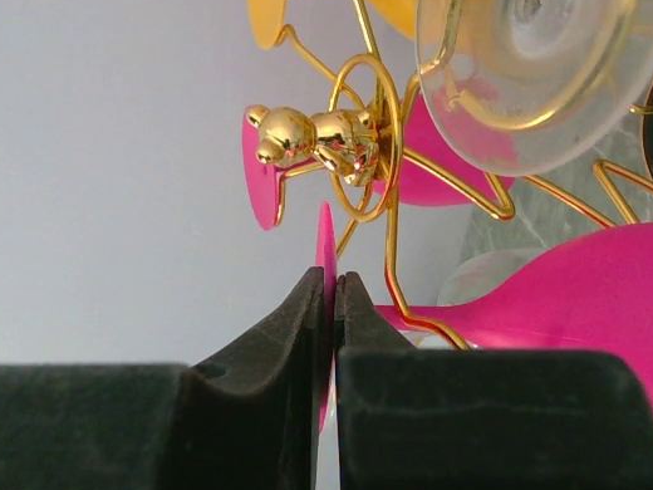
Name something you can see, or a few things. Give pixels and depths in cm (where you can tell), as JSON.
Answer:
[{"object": "pink wine glass", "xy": [646, 314]}, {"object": "little gold bear", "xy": [320, 141], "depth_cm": 19.0}]

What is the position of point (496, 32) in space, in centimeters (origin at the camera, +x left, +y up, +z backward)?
(-3.8, 4.7, -10.5)

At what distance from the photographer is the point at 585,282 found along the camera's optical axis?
154mm

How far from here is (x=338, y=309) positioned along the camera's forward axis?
4.32 inches

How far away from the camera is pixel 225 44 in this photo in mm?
388

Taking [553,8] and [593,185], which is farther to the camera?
[593,185]

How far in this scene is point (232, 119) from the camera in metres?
0.426

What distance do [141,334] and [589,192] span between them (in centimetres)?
45.6

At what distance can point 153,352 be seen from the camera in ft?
1.754

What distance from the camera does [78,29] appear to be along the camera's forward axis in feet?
1.126

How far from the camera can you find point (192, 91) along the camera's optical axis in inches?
15.71

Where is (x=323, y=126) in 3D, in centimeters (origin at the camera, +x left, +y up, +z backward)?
(0.1, 4.6, -18.9)

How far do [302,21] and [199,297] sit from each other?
0.941 ft

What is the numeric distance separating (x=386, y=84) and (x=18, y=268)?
38.2 centimetres

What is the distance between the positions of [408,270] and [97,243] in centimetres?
35.3

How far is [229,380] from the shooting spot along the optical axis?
7.1 centimetres

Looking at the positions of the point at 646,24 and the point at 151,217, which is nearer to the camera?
the point at 646,24
